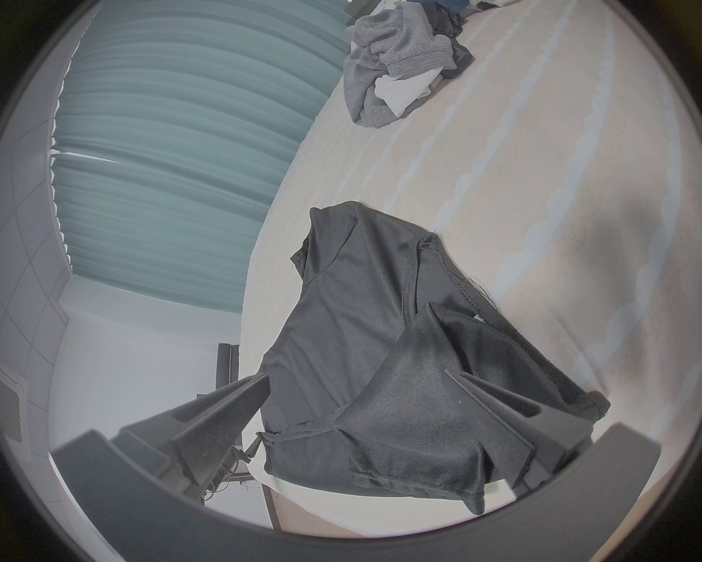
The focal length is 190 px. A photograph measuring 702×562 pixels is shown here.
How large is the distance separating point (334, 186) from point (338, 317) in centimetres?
27.1

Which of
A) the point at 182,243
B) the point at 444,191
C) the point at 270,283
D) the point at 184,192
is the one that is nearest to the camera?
the point at 444,191

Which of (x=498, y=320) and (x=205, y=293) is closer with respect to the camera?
(x=498, y=320)

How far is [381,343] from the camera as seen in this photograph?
18.0 centimetres

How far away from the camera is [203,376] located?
1747mm

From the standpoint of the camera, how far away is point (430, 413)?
0.122m

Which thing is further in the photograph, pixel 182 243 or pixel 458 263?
pixel 182 243

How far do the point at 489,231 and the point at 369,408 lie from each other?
191 millimetres

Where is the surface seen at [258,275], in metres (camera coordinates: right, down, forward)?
(-0.461, -0.031, 0.893)

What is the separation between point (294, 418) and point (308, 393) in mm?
79

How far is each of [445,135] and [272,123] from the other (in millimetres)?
1411

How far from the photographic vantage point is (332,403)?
217mm

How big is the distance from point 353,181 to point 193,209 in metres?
1.674

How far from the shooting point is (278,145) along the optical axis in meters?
1.141

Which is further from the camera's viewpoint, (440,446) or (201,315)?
(201,315)

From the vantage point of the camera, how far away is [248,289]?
110.5cm

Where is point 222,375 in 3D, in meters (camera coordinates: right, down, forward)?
(-1.487, 1.090, 1.798)

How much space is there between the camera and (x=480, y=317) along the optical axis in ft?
0.371

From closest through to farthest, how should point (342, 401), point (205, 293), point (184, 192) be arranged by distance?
point (342, 401) < point (184, 192) < point (205, 293)

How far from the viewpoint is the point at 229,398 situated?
2.35 inches

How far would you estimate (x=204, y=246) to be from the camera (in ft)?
5.007

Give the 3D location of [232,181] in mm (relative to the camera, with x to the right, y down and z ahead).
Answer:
(-911, -775, 1217)

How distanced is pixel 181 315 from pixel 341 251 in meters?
2.620
